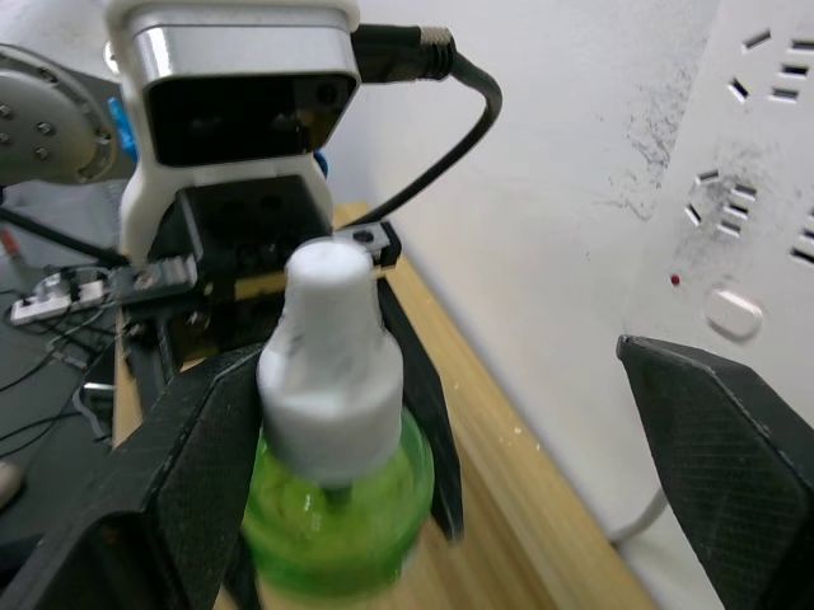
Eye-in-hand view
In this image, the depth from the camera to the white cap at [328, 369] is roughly 8 cm.
